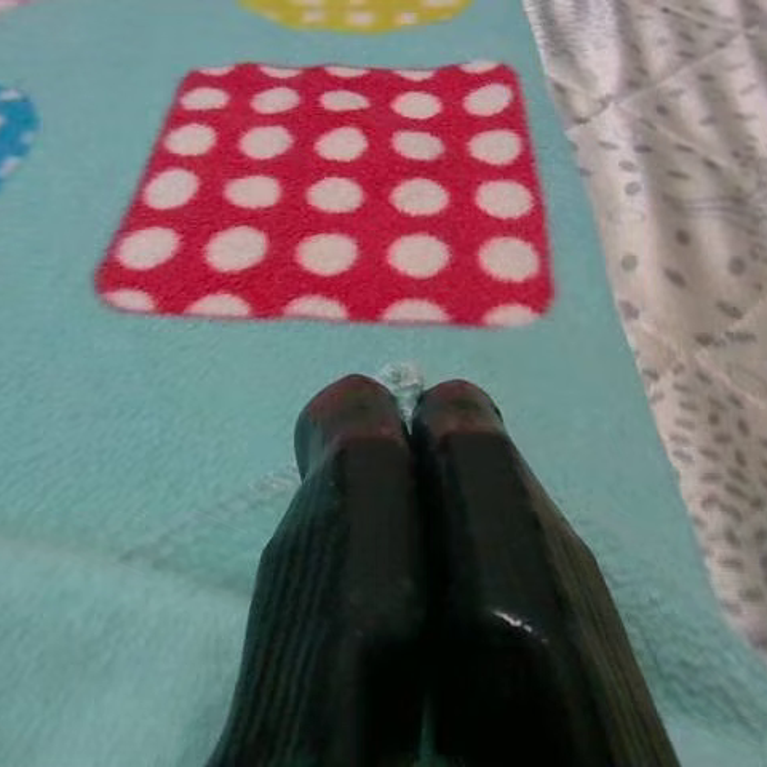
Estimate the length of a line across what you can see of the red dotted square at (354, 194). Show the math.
Physical size ≈ 13.4 cm
Edges: (136, 194), (540, 194)
Size in the image = 540 - 136 = 404 px
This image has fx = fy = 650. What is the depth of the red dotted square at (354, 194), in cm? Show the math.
Distance = focal length · physical size / size in the image = 650 · 13.4 / 404 = 21.6 cm
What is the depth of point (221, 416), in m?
0.16
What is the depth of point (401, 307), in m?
0.18
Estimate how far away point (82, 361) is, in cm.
16.8
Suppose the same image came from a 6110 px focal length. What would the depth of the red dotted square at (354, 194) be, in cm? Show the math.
Distance = focal length · physical size / size in the image = 6110 · 13.4 / 404 = 202.7 cm
